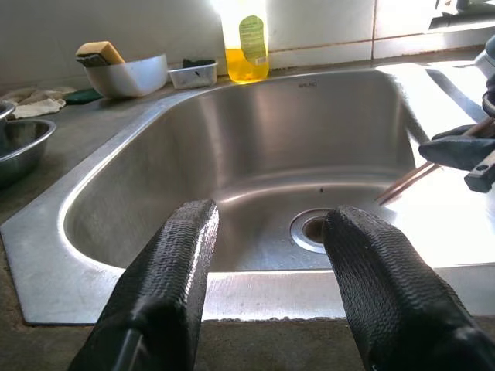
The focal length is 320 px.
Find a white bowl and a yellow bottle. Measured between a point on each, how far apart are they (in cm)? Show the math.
White bowl: at (134, 79), depth ≈ 48.3 cm
Yellow bottle: at (244, 27), depth ≈ 47.5 cm
Offset in the image plane ≈ 18.5 cm
Depth offset = 48.3 − 47.5 = 0.8 cm
Distance = √(offset in the image plane² + depth offset²) = √(18.5² + 0.8²) = 18.5 cm
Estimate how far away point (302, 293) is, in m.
0.120
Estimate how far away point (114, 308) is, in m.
0.058
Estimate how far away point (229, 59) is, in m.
0.511
